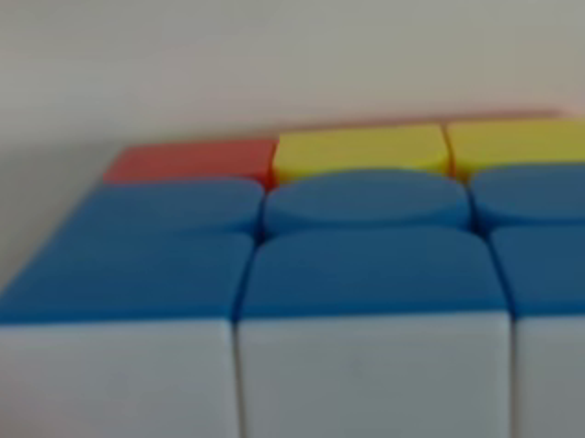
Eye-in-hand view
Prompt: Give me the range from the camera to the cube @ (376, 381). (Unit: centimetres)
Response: 7.9 centimetres

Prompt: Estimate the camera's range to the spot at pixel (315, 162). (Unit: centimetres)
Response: 11.4 centimetres

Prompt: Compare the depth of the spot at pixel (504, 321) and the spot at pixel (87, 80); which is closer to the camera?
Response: the spot at pixel (504, 321)

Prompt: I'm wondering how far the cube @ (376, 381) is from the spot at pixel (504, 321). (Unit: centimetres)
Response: 1.0 centimetres

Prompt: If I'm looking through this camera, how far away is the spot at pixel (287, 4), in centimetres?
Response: 12.4 centimetres

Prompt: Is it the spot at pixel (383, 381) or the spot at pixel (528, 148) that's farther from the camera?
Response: the spot at pixel (528, 148)

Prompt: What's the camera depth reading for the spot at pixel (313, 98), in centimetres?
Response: 12.7 centimetres

